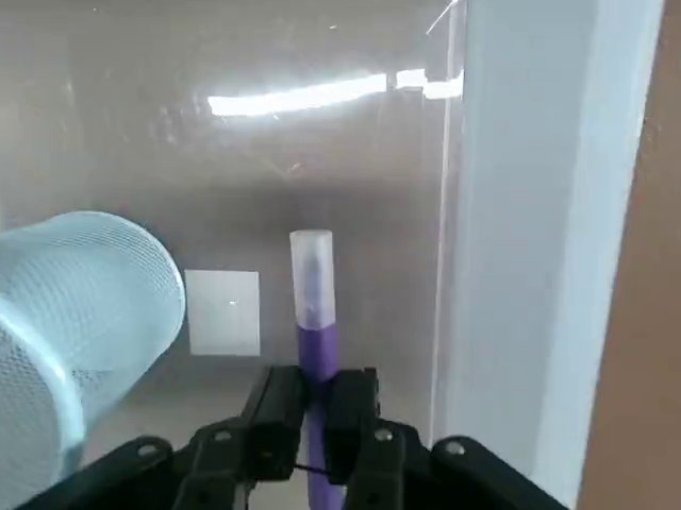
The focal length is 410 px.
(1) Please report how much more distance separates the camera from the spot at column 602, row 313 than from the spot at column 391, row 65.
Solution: 0.036 metres.
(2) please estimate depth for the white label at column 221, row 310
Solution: 0.204 metres.
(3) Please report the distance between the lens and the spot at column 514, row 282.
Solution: 0.209 metres.
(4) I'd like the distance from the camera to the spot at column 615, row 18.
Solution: 0.180 metres.
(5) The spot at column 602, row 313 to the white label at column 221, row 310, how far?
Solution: 0.198 metres.
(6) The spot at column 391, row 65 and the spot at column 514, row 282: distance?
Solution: 0.121 metres.
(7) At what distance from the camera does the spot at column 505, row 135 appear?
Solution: 0.191 metres.
